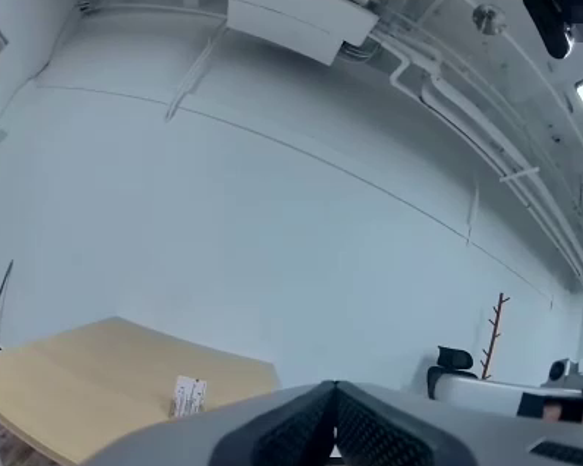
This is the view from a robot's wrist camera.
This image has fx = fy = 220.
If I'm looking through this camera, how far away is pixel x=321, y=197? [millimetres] It's 1454 millimetres away.
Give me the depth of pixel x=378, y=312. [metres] I'd say 1.364 metres.
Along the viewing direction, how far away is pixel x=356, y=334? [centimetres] Pixel x=356, y=334 sits about 130.9 centimetres away.
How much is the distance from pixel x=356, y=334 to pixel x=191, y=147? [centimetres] About 161.8 centimetres apart.
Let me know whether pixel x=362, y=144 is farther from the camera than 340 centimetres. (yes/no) No.
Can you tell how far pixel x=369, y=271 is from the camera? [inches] Roughly 55.5 inches.
